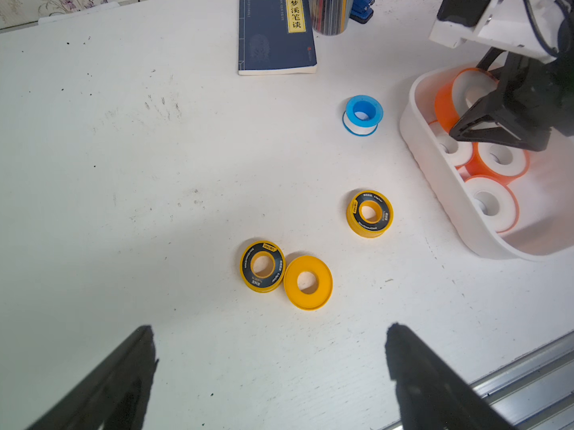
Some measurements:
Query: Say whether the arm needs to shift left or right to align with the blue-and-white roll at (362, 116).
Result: Right
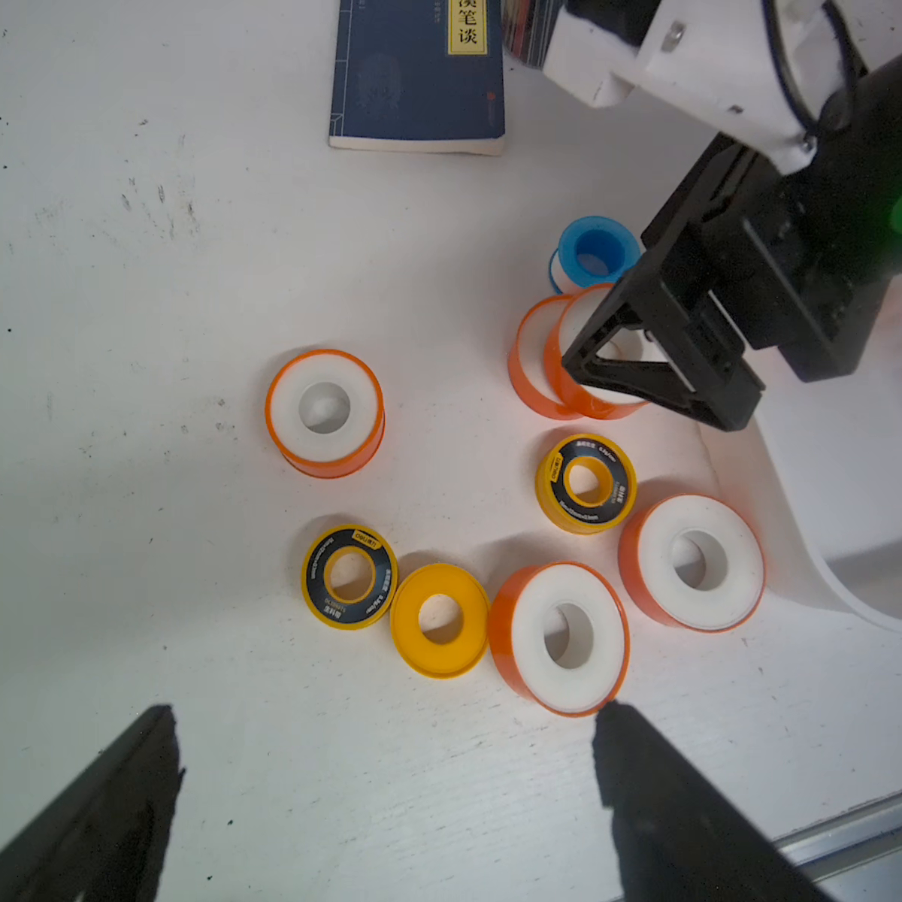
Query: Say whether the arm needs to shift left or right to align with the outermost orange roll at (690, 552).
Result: Right
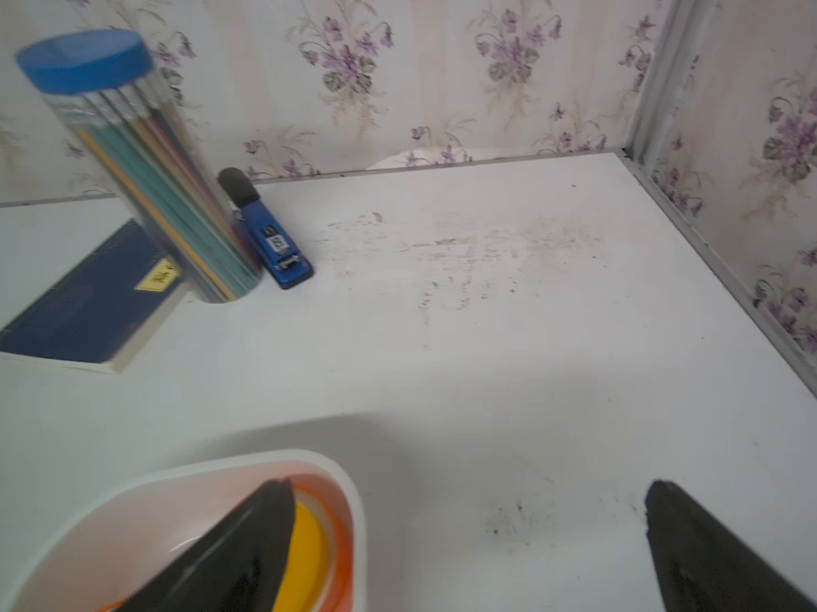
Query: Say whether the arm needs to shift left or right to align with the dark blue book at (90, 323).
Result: Left
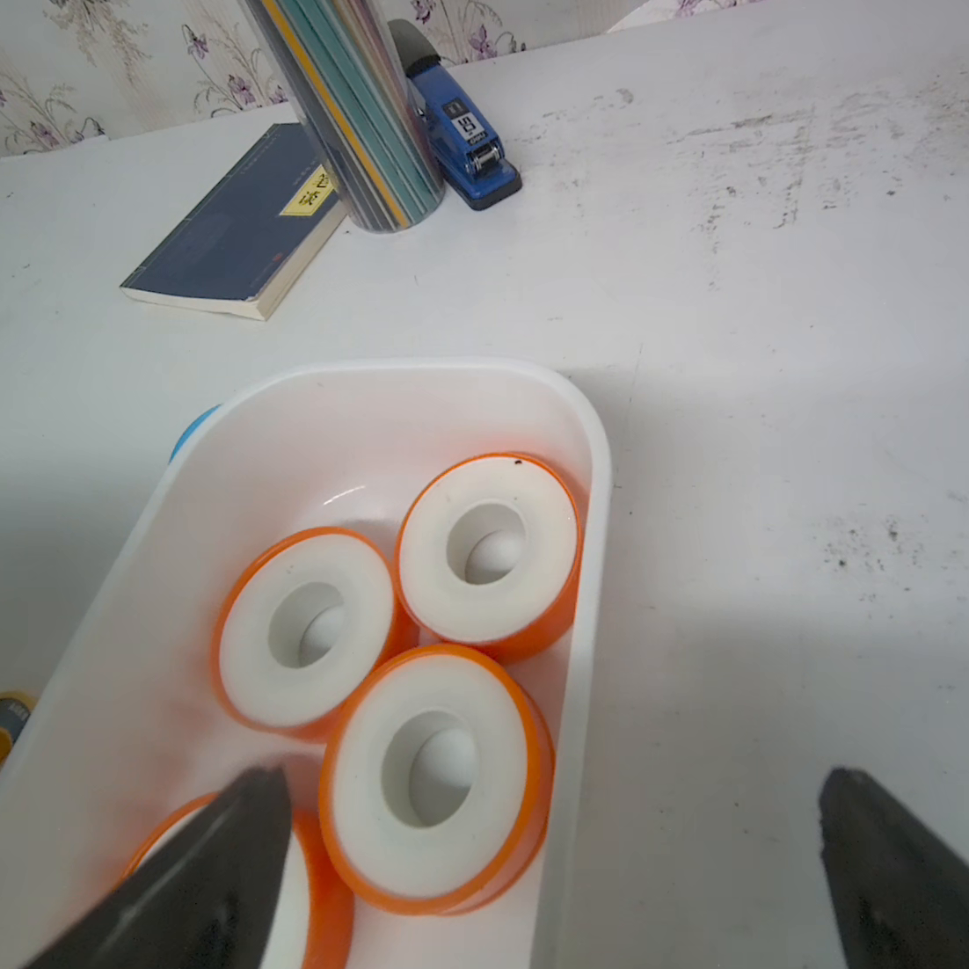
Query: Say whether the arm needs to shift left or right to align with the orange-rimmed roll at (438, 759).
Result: Left
